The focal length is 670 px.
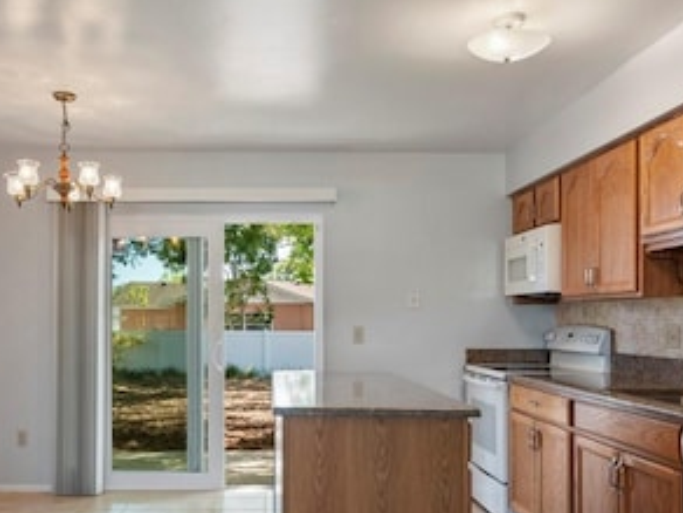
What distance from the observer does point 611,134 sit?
350 centimetres

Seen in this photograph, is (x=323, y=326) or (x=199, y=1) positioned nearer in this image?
(x=199, y=1)

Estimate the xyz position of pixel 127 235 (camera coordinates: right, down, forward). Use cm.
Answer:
(-151, -14, 459)

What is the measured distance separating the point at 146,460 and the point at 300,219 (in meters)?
2.02

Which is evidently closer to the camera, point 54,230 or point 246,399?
point 54,230

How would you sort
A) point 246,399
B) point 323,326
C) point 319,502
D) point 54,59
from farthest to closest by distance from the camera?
point 246,399
point 323,326
point 54,59
point 319,502

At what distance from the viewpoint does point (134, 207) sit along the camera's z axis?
15.1 feet

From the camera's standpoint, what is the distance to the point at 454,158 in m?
4.93

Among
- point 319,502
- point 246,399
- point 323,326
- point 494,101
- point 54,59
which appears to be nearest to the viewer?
point 319,502

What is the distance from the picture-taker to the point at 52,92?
337 cm

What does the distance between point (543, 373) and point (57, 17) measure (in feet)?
11.3

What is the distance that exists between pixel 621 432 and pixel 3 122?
3631mm

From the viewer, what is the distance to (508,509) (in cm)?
393

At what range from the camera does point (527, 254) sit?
443 centimetres

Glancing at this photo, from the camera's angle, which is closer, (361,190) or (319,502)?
(319,502)

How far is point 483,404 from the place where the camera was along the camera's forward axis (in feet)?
14.2

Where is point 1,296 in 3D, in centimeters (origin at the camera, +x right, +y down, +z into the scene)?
(-236, 28, 441)

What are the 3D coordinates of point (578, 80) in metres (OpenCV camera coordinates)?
(1.15, -0.85, 3.56)

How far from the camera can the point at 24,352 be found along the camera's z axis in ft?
14.4

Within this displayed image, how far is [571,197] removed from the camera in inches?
158

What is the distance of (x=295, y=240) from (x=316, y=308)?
440 centimetres

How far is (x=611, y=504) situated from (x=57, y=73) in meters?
3.09

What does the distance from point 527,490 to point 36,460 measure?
3149mm
